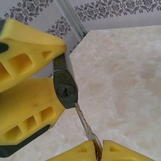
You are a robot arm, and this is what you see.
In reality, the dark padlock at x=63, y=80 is 1.2cm wide.
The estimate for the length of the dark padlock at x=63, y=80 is 3.4cm.
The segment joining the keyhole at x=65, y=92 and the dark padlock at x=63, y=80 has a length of 0.9cm.
